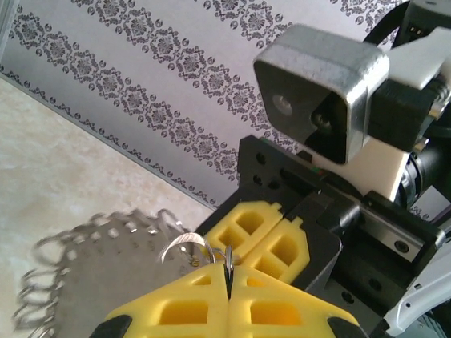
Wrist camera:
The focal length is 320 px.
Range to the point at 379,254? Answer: Approximately 0.142m
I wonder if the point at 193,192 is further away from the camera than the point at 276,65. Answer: Yes
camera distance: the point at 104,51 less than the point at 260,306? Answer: No
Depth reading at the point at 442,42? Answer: Approximately 0.107m
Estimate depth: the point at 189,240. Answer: Approximately 0.130m
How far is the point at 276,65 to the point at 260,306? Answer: Approximately 0.077m
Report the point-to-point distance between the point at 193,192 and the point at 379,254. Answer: Approximately 0.619m
